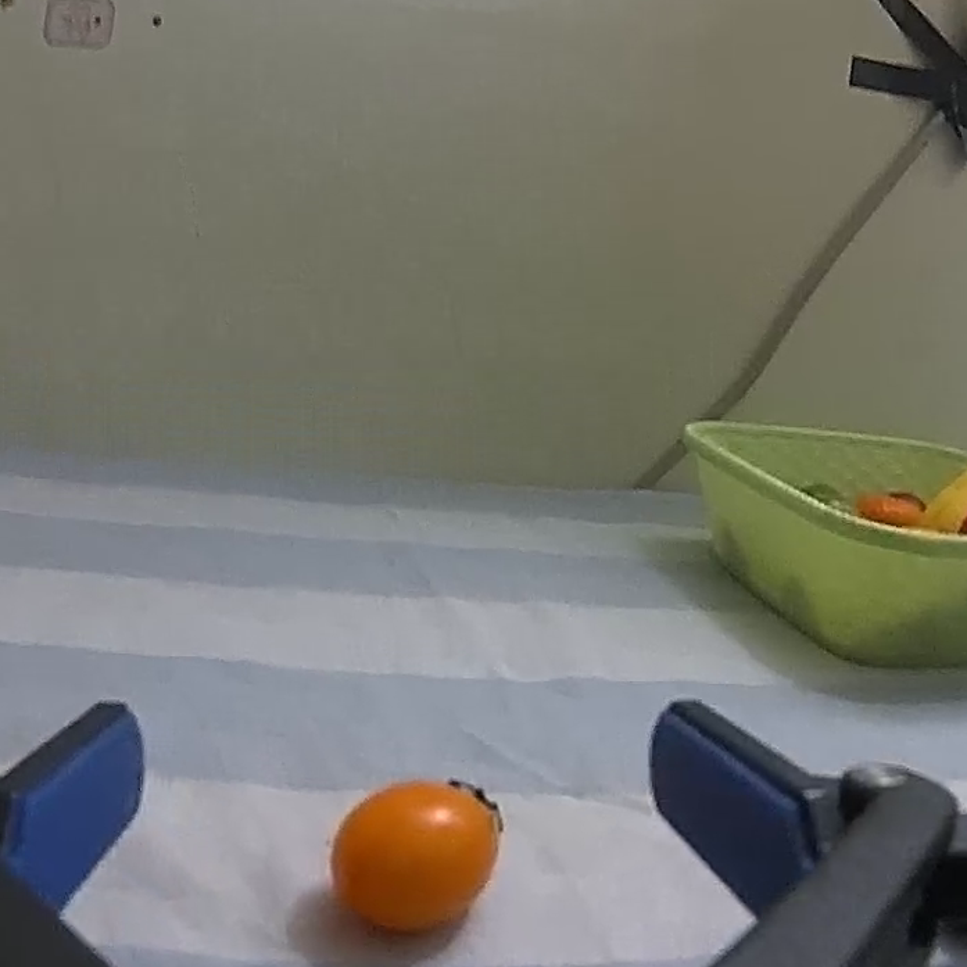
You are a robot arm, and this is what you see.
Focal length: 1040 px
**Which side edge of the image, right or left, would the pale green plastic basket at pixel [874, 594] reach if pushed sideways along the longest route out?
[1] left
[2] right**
1

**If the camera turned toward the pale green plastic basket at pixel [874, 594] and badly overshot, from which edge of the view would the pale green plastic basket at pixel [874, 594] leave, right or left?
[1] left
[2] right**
1

